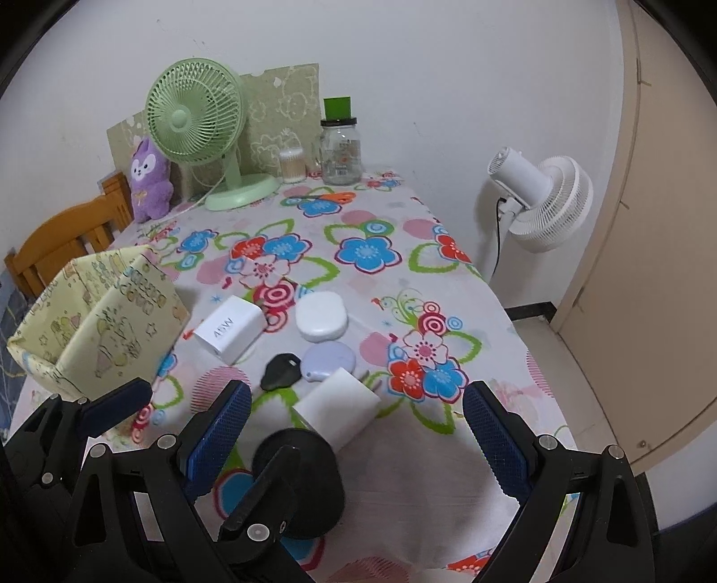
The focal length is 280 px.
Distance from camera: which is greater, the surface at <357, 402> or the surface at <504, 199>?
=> The surface at <504, 199>, I'd say.
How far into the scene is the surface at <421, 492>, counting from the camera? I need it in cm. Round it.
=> Approximately 14 cm.
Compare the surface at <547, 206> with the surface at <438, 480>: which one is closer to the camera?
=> Pretty sure it's the surface at <438, 480>.
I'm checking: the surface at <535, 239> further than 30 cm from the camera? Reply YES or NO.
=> YES
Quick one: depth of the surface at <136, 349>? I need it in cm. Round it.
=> Somewhere near 18 cm.
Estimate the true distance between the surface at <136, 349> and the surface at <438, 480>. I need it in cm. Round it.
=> That's roughly 26 cm.
